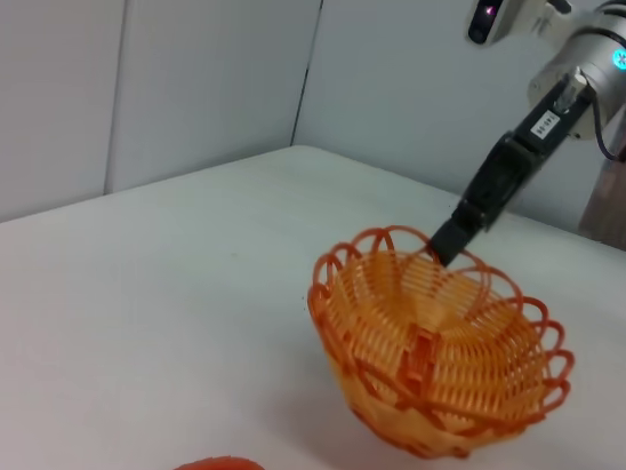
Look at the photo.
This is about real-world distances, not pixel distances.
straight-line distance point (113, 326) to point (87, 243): 119 millimeters
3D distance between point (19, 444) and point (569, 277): 533 millimeters
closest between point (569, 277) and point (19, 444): point (19, 444)
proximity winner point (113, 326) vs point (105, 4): point (113, 326)
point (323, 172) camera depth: 840 millimeters
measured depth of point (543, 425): 429 millimeters
